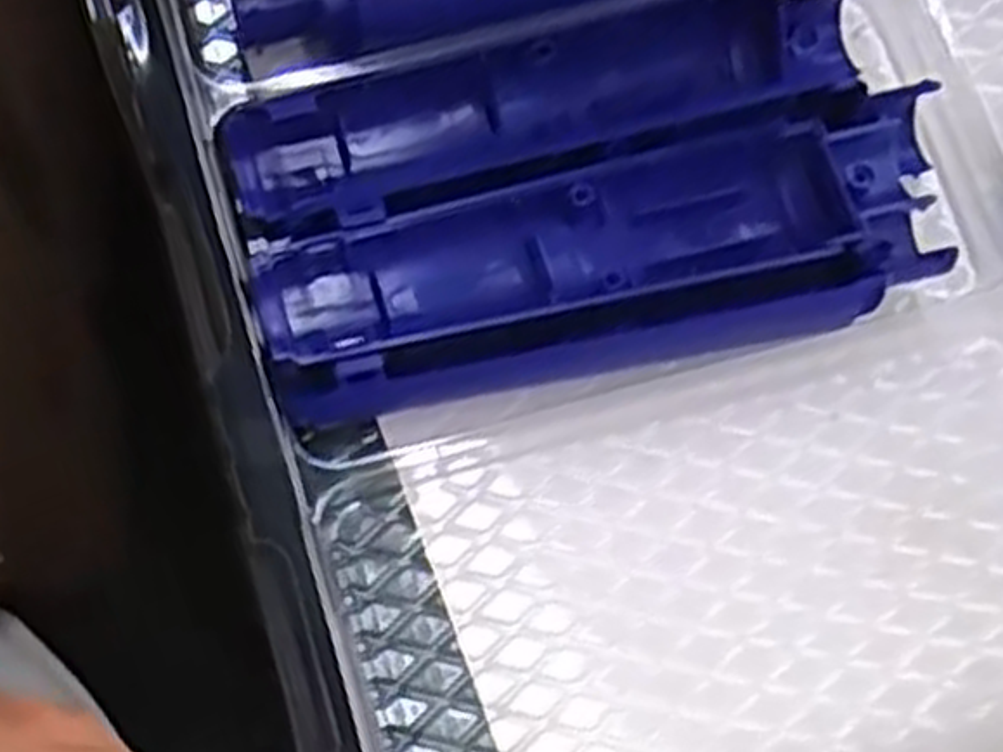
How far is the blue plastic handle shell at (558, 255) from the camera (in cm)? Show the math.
Edges: (266, 349), (916, 202)
Actual span: about 16.9 cm
Apparent span = sqrt((916 - 266)^2 + (349 - 202)^2) = 666 px
Focal length: about 1300 px
Depth = focal length * actual span / apparent span = 1300 * 16.9 / 666 = 33.0 cm
